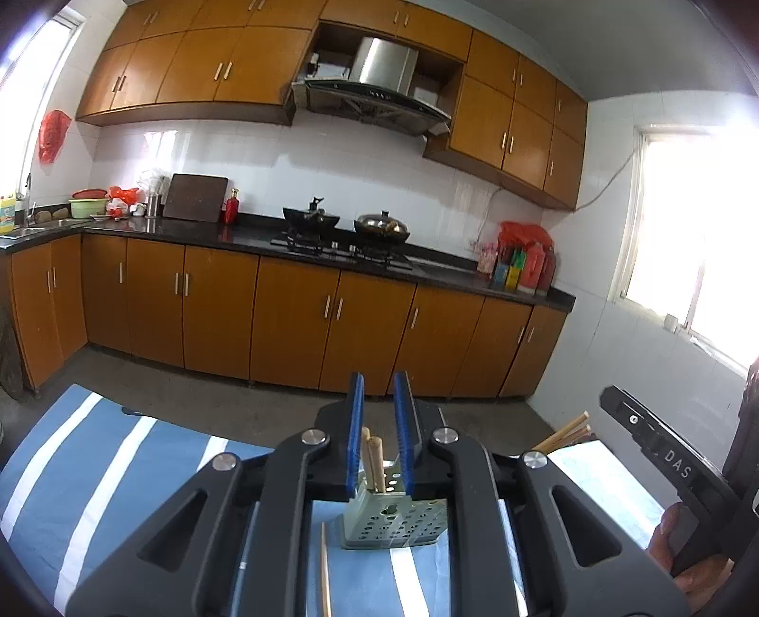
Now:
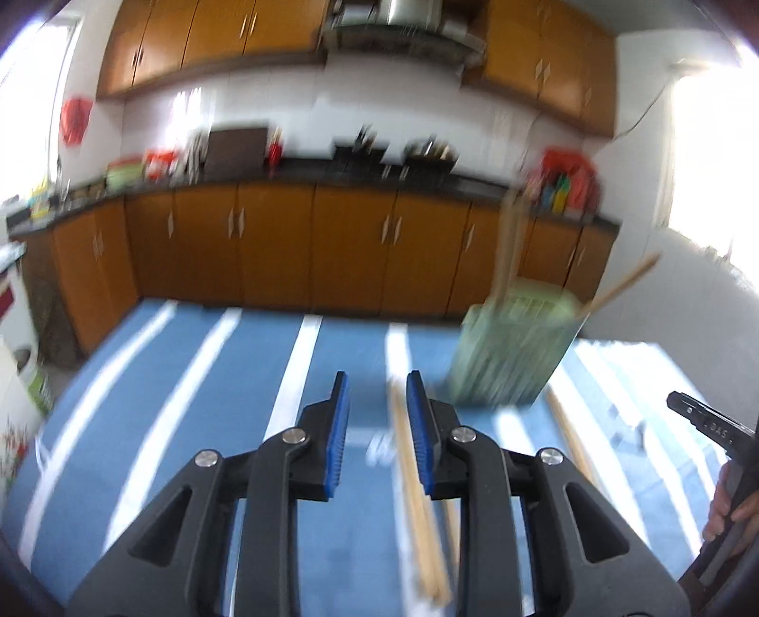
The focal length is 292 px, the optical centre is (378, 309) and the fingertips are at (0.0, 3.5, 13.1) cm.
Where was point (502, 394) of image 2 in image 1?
[395, 539]
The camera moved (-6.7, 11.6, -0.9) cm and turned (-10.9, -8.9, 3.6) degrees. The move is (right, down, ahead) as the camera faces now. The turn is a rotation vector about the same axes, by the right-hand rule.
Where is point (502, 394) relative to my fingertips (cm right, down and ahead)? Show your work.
Same point in image 1: (395, 539)
Lens distortion: too large to triangulate
Estimated depth ~ 32.5 cm
Right of the camera ~ 15.2 cm
Down from the camera ~ 10.4 cm
From the fingertips = (right, down, depth) - fingertips = (15.2, 10.4, 32.5) - (0.0, 3.5, 13.1) = (15.2, 6.9, 19.4) cm
Would closing now pinch that exact spot? no
